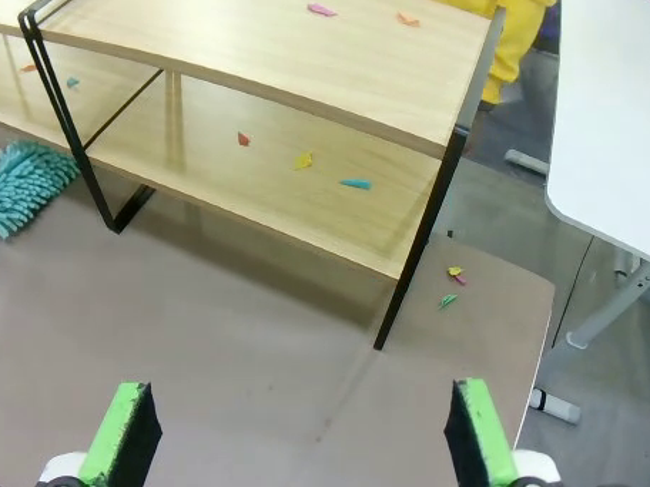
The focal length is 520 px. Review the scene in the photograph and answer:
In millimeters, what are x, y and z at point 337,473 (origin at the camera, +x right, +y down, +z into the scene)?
(16, 249, 524)

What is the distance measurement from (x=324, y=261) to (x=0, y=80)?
0.588 meters

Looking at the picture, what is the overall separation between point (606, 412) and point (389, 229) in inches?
45.84

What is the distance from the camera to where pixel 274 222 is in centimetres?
53.8

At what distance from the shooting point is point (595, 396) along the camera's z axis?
1313 millimetres

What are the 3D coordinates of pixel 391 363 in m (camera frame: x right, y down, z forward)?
(0.081, 0.145, 0.610)

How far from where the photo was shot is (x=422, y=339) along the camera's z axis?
633 mm

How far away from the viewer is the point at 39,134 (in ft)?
1.996

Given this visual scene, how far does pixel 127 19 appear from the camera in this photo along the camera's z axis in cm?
43.6

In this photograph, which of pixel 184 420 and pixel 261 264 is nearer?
pixel 184 420

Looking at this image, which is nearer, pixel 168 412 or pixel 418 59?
pixel 418 59

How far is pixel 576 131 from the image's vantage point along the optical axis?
79.7cm

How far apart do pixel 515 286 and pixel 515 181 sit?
113.6cm

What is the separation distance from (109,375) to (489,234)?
128.0 centimetres

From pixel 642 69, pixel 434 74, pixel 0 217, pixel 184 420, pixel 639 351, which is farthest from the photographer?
pixel 639 351

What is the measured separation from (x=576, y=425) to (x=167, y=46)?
136.4cm

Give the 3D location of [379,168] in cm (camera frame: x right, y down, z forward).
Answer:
(6.5, -8.7, 59.9)

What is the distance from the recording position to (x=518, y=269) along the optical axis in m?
0.709

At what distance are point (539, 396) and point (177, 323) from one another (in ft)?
3.489

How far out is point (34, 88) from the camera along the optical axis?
668 millimetres

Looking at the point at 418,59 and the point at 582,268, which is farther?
the point at 582,268

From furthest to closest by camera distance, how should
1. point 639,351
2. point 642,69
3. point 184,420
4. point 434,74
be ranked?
point 639,351, point 642,69, point 184,420, point 434,74

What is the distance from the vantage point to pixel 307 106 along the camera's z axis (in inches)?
15.22
